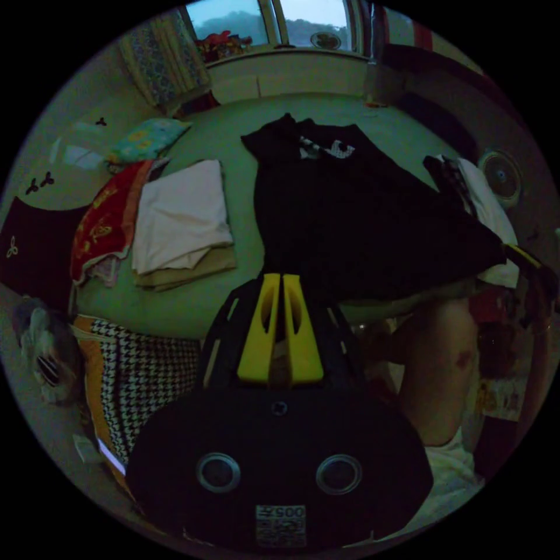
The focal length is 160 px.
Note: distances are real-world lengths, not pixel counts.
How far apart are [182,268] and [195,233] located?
5.02 inches

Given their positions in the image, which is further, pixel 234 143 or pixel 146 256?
pixel 234 143

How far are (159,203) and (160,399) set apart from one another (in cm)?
101.3

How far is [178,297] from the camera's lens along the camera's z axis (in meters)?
0.52

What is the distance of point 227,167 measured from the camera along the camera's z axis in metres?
0.65

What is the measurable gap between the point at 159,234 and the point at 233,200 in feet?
1.02

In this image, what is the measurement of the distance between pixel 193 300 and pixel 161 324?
197mm

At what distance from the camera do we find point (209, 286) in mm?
519

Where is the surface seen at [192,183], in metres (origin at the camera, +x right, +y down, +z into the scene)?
(-0.370, -0.415, 0.537)

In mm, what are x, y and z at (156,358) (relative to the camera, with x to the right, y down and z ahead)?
(-703, 407, 695)

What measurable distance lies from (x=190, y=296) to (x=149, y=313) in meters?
0.23

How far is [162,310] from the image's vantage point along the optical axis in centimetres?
52.4

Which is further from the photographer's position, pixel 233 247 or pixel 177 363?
pixel 177 363

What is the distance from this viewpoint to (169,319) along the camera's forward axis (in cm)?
53.0

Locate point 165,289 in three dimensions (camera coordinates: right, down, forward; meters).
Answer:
(-0.433, 0.015, 0.517)

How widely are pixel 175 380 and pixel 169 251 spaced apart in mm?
813

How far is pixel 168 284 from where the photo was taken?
508mm

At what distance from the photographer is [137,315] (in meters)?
0.52

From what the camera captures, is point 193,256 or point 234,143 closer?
point 193,256

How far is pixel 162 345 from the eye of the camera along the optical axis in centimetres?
77.3

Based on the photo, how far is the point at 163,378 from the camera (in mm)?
702
